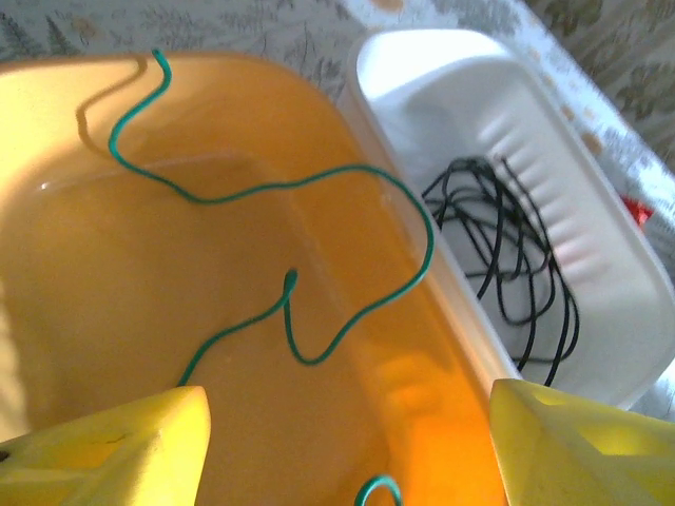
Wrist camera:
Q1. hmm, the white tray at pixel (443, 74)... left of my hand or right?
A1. right

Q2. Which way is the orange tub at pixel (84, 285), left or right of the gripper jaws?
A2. left

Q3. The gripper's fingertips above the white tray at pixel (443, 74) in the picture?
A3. no

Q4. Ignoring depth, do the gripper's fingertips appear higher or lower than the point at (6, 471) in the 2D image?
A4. higher

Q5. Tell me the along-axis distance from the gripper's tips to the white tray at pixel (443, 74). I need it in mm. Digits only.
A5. 264

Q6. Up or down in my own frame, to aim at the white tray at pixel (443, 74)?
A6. up

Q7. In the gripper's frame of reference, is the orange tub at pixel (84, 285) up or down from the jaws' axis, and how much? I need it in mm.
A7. 21 down

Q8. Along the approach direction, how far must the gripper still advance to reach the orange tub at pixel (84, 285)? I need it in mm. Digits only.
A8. 89

